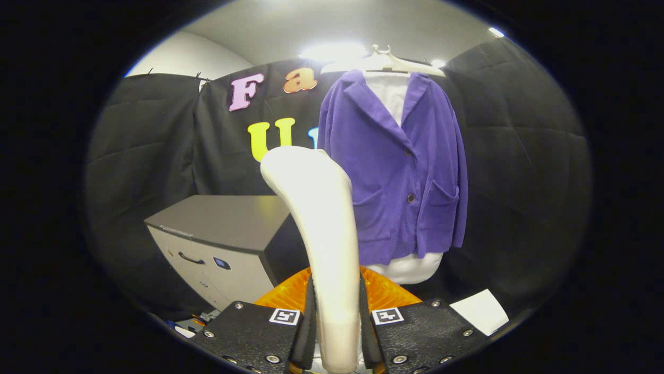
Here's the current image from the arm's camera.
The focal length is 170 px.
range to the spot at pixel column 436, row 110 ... 12.8 inches
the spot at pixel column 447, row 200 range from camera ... 14.3 inches
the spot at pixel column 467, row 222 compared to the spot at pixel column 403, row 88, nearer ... the spot at pixel column 403, row 88
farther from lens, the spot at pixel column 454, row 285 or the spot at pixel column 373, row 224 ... the spot at pixel column 454, row 285
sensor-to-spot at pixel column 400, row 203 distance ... 14.8 inches
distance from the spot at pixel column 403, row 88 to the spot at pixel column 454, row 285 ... 42.6 inches
